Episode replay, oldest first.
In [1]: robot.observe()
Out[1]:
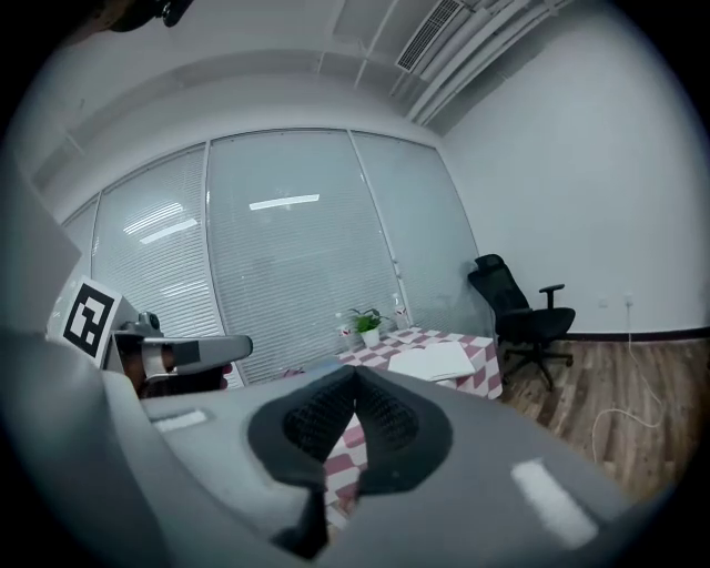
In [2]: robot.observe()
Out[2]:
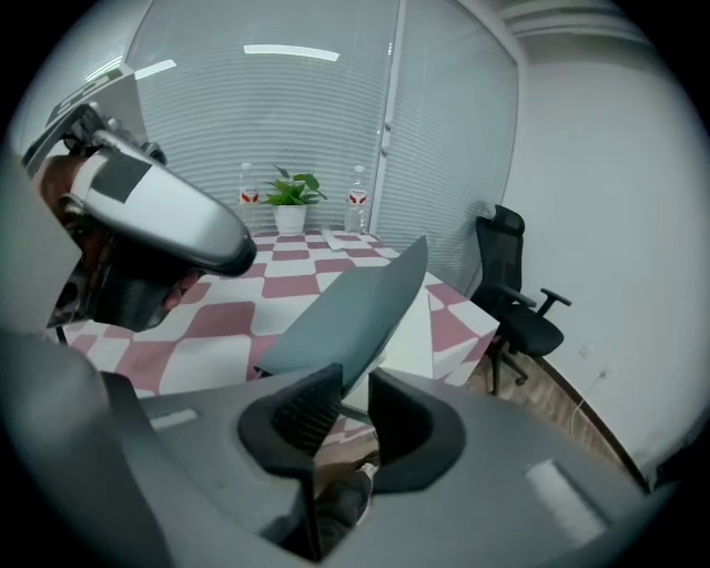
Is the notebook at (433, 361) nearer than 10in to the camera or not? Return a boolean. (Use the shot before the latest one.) False
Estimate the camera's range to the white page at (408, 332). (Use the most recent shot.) The white page at (408, 332) sits about 7.3in away.
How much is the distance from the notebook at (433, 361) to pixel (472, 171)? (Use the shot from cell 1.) I get 77.6in.
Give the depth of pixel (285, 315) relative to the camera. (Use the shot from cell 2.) Its depth is about 7.8in.
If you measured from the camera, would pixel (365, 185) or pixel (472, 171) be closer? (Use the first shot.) That's pixel (365, 185).
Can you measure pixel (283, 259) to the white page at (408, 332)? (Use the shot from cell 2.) I get 11.6in.
